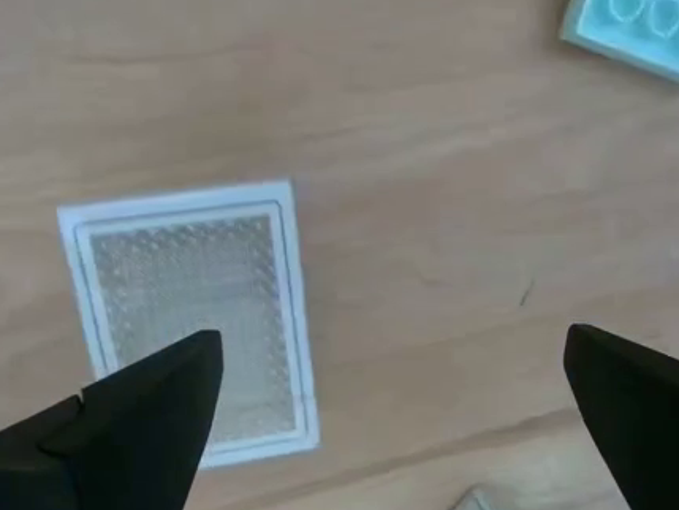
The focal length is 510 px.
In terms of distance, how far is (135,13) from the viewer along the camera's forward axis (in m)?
0.150

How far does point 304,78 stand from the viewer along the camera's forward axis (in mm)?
163

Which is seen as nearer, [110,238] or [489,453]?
[110,238]

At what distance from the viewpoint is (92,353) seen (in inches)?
6.80

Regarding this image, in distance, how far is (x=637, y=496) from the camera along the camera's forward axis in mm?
84

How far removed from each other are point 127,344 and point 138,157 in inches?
2.48

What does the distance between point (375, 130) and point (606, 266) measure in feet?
0.354

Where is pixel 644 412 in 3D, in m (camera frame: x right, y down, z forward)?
(0.049, 0.025, 0.081)

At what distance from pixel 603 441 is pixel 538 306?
0.365 ft

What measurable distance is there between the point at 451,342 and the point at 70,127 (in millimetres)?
150

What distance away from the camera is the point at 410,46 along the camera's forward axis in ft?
0.544

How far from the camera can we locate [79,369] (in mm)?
174

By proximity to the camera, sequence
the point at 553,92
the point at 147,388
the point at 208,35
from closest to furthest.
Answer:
the point at 147,388 < the point at 208,35 < the point at 553,92

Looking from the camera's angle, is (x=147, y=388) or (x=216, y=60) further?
(x=216, y=60)

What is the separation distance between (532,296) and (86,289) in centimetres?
16.0

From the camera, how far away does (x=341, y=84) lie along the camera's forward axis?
0.542 ft

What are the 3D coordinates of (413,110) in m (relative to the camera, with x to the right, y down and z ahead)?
(0.025, -0.048, 0.171)

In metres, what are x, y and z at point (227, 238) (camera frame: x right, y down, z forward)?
(-0.037, -0.006, 0.171)

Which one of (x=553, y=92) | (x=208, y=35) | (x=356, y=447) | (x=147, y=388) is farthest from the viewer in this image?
(x=356, y=447)

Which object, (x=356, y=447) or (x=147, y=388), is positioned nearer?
(x=147, y=388)

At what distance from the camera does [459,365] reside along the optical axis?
20.0cm

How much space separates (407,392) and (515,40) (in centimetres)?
13.2

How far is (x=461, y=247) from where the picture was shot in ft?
0.614
